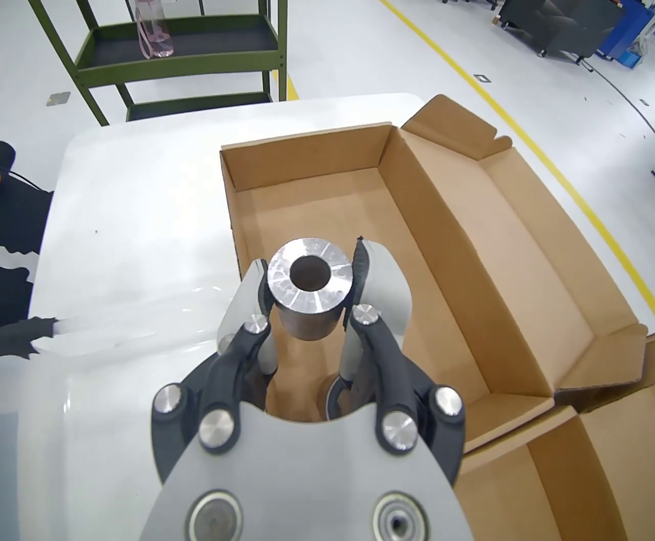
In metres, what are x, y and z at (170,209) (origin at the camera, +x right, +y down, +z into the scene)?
(-0.187, -0.061, 0.302)

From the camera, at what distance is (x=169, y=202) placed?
12.06 inches

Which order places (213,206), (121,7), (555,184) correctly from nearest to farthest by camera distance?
(213,206)
(555,184)
(121,7)

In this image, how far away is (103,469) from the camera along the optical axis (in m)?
0.185

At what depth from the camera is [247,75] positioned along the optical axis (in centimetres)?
144.8

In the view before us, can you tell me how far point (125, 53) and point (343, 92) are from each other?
1062 mm

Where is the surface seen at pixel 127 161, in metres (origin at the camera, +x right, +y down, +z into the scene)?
(-0.270, -0.136, 0.331)

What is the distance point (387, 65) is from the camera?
158.5 cm

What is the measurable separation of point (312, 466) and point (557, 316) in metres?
0.312

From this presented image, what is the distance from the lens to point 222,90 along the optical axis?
4.435 ft

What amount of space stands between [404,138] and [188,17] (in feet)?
3.477

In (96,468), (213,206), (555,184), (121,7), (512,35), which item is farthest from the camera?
(512,35)

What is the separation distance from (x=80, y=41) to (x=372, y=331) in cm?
264.2

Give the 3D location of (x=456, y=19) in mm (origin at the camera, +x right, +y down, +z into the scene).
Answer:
(1331, -2316, 2158)

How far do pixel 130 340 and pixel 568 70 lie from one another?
134.64 inches

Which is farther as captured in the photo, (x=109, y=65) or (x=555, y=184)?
(x=555, y=184)

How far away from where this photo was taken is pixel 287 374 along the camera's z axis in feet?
0.738

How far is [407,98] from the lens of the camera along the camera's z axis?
0.428 metres

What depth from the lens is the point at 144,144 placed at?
13.60 inches

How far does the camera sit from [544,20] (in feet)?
5.911

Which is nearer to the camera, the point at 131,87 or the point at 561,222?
the point at 561,222

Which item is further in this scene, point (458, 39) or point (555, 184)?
point (458, 39)

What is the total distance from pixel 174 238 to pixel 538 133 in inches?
78.86
